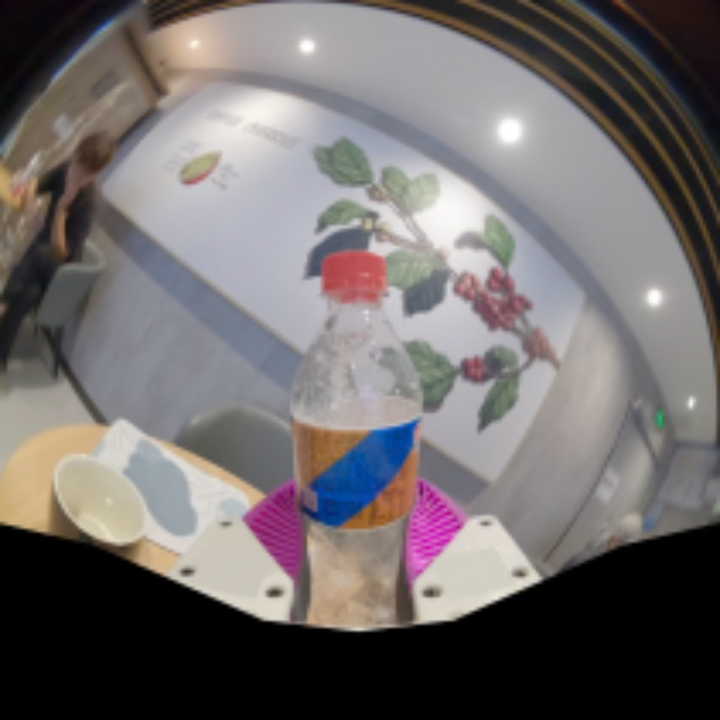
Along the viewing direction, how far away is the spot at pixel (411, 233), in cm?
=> 126.4cm
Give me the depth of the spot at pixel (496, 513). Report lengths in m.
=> 1.287m
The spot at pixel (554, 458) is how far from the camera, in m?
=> 1.332m
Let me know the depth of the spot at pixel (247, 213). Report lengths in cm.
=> 121.4cm
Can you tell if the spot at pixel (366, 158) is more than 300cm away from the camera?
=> Nope
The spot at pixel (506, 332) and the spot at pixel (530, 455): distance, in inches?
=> 25.9in
